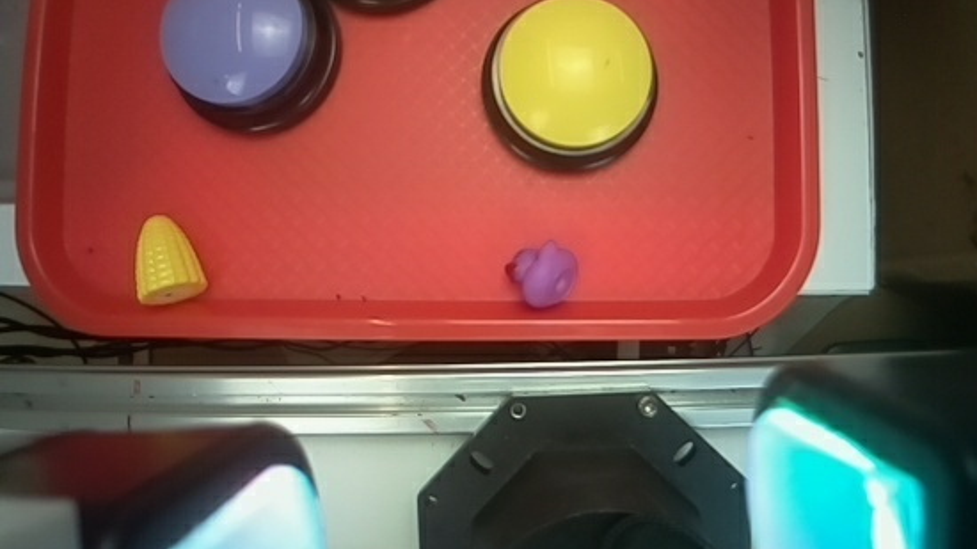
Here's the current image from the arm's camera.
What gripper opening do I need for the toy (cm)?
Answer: 3.0 cm
